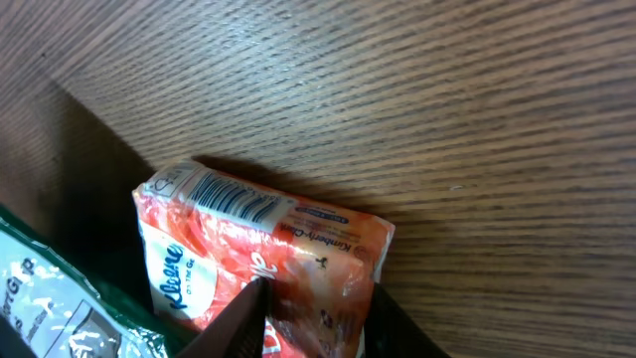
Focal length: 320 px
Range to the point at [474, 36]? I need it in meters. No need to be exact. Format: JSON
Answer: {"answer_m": 0.06}
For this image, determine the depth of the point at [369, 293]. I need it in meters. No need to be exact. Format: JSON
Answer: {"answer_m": 0.08}
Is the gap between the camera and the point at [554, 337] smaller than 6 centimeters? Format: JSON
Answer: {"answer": false}
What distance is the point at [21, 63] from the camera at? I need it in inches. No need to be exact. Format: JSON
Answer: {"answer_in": 5}
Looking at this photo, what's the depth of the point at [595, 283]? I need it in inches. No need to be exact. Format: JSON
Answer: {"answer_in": 3}
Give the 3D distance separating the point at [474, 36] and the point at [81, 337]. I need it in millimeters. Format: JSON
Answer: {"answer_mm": 146}
